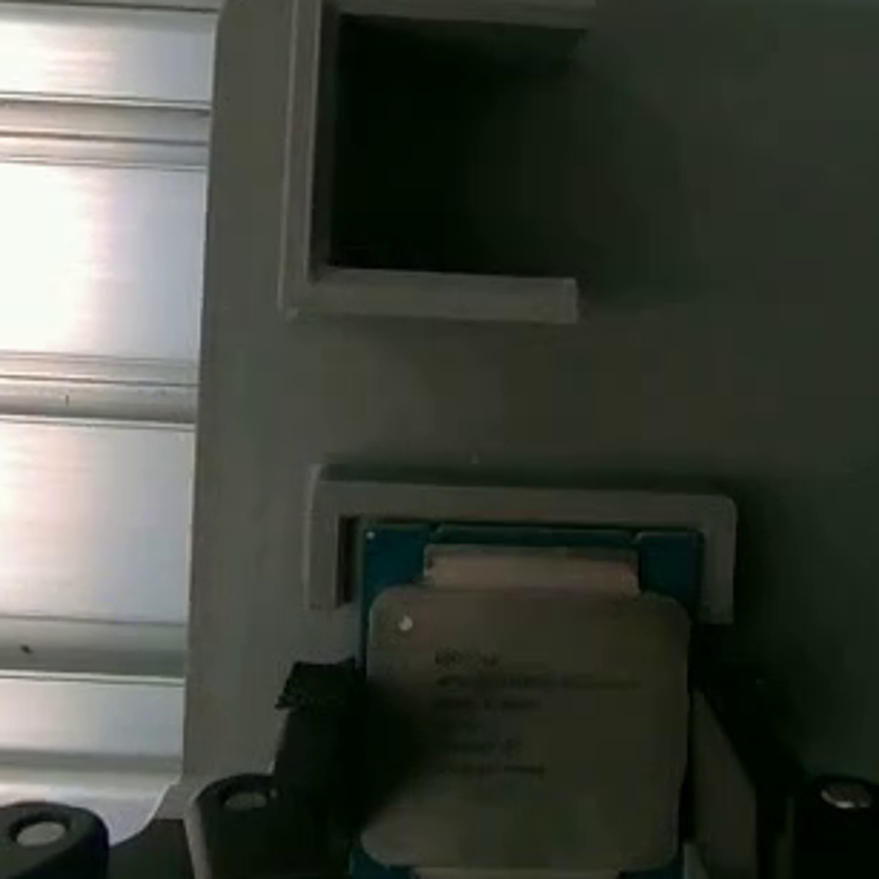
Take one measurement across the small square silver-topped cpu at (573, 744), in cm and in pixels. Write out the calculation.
Physical span ≈ 4.2 cm
Edges: (370, 739), (685, 748)
Apparent span = √((685 - 370)² + (748 - 739)²) = 315 px
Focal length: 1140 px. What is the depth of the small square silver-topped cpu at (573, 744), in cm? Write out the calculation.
Depth = focal length × physical span / apparent span = 1140 × 4.2 / 315 = 15.2 cm
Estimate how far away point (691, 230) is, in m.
0.17
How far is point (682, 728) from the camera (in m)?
0.15
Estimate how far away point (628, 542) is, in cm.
15.7
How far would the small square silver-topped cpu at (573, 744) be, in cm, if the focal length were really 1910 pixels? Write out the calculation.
Depth = focal length × physical span / apparent span = 1910 × 4.2 / 315 = 25.5 cm
